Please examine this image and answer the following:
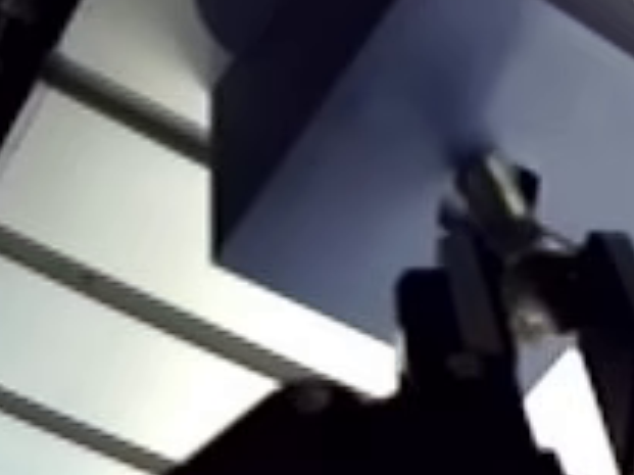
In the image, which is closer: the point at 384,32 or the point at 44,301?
the point at 384,32

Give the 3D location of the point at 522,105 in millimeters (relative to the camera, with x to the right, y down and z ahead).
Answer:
(36, -23, 206)

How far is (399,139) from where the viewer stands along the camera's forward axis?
207 millimetres

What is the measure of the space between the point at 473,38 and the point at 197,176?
0.357ft

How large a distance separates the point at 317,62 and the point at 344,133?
0.053 feet

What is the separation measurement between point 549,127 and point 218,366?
145 millimetres

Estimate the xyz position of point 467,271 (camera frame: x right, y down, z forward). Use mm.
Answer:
(21, 5, 163)

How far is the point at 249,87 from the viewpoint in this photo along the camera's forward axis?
0.247 metres

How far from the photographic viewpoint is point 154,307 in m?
0.314

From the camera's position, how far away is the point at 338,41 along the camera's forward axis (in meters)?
0.208

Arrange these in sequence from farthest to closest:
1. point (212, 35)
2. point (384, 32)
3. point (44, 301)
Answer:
point (44, 301)
point (212, 35)
point (384, 32)

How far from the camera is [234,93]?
256 millimetres

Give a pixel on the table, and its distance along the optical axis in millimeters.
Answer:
(81, 206), 291 millimeters

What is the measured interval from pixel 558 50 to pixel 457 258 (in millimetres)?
53

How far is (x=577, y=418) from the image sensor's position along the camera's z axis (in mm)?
344

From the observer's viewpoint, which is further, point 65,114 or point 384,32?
point 65,114

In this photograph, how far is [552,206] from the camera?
0.218 m

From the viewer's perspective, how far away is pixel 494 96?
20.4cm
